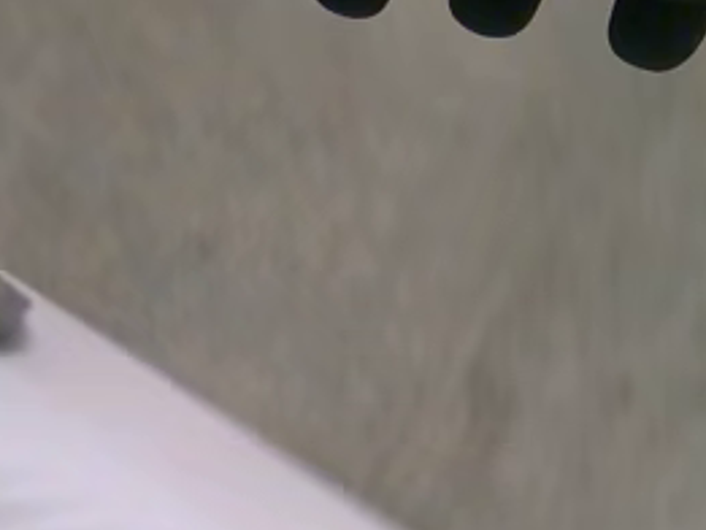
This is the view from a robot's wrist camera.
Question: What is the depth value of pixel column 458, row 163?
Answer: About 72.1 cm.

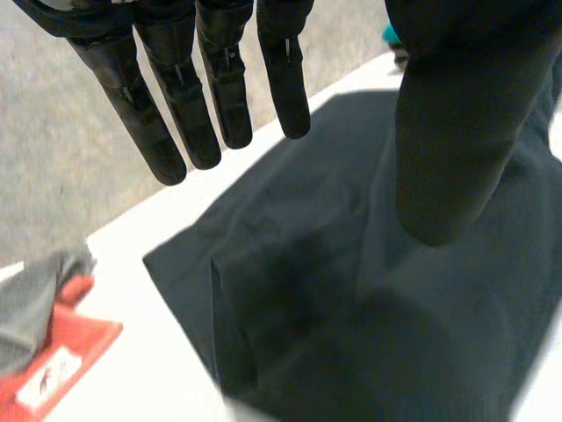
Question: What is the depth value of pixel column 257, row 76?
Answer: About 78.3 cm.

